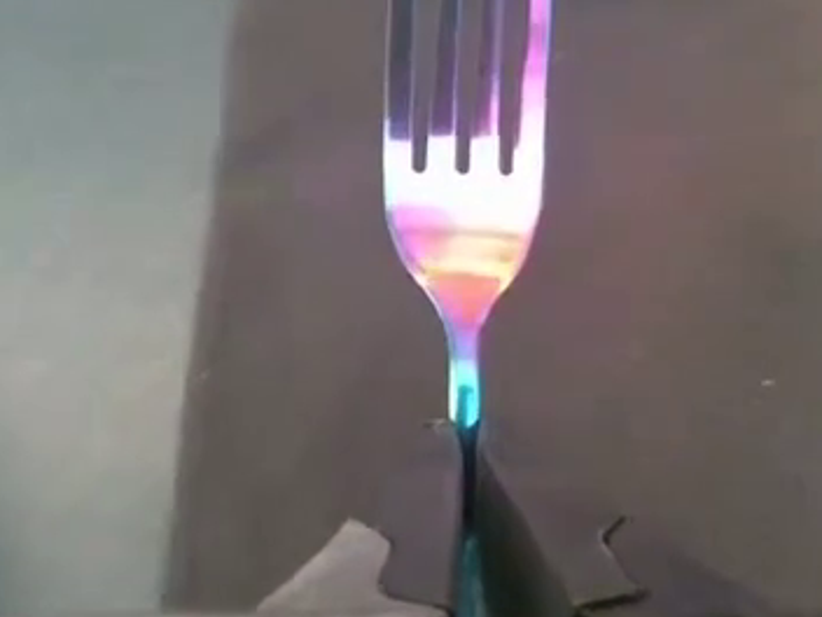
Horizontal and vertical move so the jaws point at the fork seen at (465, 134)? Along its own axes, the gripper should go toward the fork seen at (465, 134) by 2mm to the left and 44mm up.
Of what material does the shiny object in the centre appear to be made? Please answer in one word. Metal
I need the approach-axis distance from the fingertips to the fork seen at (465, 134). The along-axis distance from the fingertips to the fork seen at (465, 134) works out to 16mm.
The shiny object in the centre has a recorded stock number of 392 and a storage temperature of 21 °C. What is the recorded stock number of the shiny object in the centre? Stock number 392
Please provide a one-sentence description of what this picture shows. A shiny, iridescent fork with its tines pointing towards the top of the picture is seen against a dark greyish-brown surface, with a paler grey area to the left.
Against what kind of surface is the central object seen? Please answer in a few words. A plain, dark greyish-brown surface
